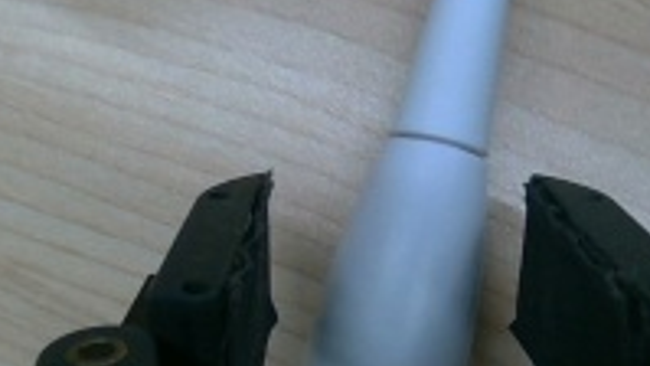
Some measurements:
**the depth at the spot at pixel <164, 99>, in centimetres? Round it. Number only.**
13

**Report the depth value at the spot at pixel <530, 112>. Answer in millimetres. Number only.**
120

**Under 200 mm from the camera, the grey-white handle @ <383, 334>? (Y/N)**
Y.

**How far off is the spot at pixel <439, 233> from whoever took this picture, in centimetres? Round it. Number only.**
10

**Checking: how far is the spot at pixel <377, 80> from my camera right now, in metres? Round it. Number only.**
0.12

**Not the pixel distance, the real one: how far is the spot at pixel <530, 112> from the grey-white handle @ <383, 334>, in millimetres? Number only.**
48

